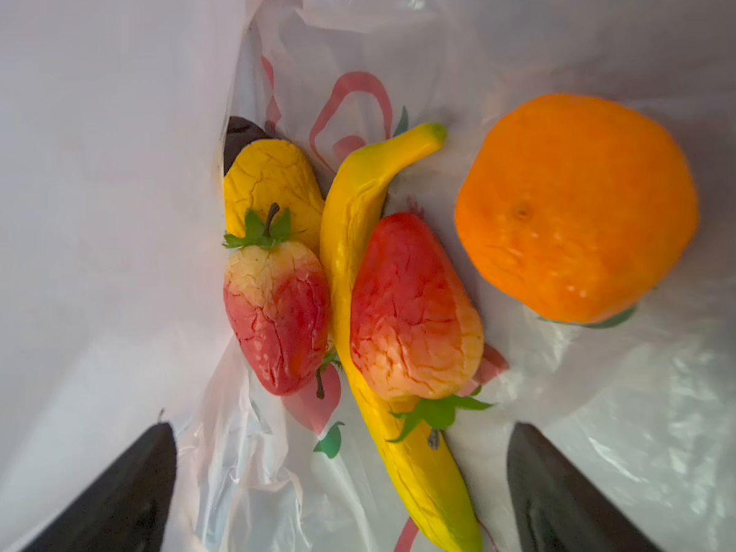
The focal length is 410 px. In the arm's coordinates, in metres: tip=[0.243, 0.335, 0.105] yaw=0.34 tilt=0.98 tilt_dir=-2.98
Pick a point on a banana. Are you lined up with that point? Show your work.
Banana: pixel (426, 481)
Spot straight below the gripper: (558, 322)
Error right in the picture ≈ -0.031 m
Error up in the picture ≈ -0.082 m
Picture right, in the arm's axes = (cos(yaw), sin(yaw)) = (cos(0.34), sin(0.34)) = (0.943, 0.333)
Picture up, in the arm's axes = (-sin(yaw), cos(yaw)) = (-0.333, 0.943)
Move = error right * picture right + error up * picture up = -0.031 * (0.943, 0.333) + (-0.082) * (-0.333, 0.943) = (-0.002, -0.088) m
Target = tip + move = (0.243, 0.335) + (-0.002, -0.088) = (0.241, 0.247) m
Distance to move = sqrt((-0.002)^2 + (-0.088)^2) = 0.088 m
Lined up (within 0.02 m)? 0.088 >= 0.02, so no
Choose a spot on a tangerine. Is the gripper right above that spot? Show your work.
Tangerine: pixel (573, 208)
Spot straight below the gripper: (558, 322)
Error right in the picture ≈ 0.014 m
Error up in the picture ≈ 0.048 m
Picture right, in the arm's axes = (cos(yaw), sin(yaw)) = (cos(0.34), sin(0.34)) = (0.943, 0.333)
Picture up, in the arm's axes = (-sin(yaw), cos(yaw)) = (-0.333, 0.943)
Move = error right * picture right + error up * picture up = 0.014 * (0.943, 0.333) + 0.048 * (-0.333, 0.943) = (-0.003, 0.050) m
Target = tip + move = (0.243, 0.335) + (-0.003, 0.050) = (0.240, 0.385) m
Distance to move = sqrt((-0.003)^2 + 0.050^2) = 0.050 m
Lined up (within 0.02 m)? 0.050 >= 0.02, so no
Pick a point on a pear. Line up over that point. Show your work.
Pear: pixel (269, 181)
Spot straight below the gripper: (558, 322)
Error right in the picture ≈ -0.145 m
Error up in the picture ≈ 0.023 m
Picture right, in the arm's axes = (cos(yaw), sin(yaw)) = (cos(0.34), sin(0.34)) = (0.943, 0.333)
Picture up, in the arm's axes = (-sin(yaw), cos(yaw)) = (-0.333, 0.943)
Move = error right * picture right + error up * picture up = -0.145 * (0.943, 0.333) + 0.023 * (-0.333, 0.943) = (-0.144, -0.027) m
Target = tip + move = (0.243, 0.335) + (-0.144, -0.027) = (0.099, 0.308) m
Distance to move = sqrt((-0.144)^2 + (-0.027)^2) = 0.147 m
Lined up to begin with (within 0.02 m)? 0.147 >= 0.02, so no
